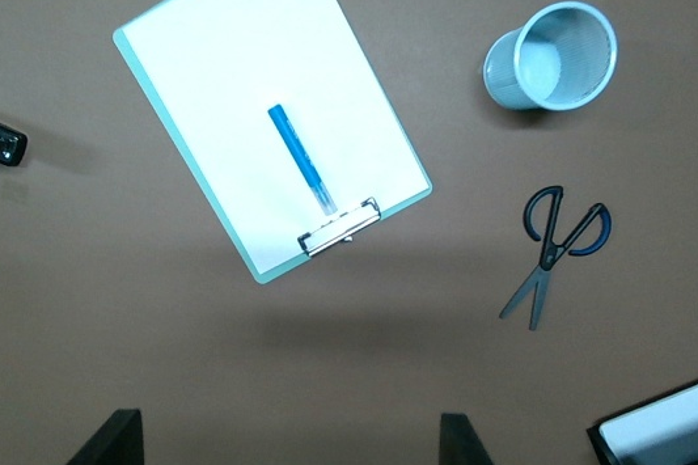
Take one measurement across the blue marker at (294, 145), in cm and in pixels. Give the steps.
True size ~ 12.7 cm
Edge pixels: (273, 107), (332, 213)
Size in pixels = sqrt((332 - 273)**2 + (213 - 107)**2) = 121 px
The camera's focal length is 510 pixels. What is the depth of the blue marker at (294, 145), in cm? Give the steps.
Depth = focal length * true size / size in pixels = 510 * 12.7 / 121 = 53.5 cm
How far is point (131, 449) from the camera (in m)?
0.143
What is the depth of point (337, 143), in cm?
54.4
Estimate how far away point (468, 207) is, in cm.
55.7
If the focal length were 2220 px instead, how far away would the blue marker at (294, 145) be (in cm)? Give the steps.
Depth = focal length * true size / size in pixels = 2220 * 12.7 / 121 = 233.0 cm
